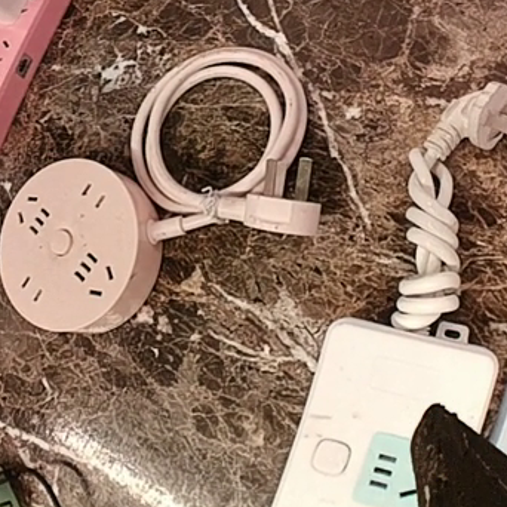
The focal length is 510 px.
<question>The white power strip lands on which side, left or right, if the image is flipped side-to-side?
a: right
b: left</question>
<answer>b</answer>
<question>If the white power strip were slid sideways to the nearer side edge of the photo, which edge would it reach, right or left?
a: left
b: right</question>
<answer>b</answer>
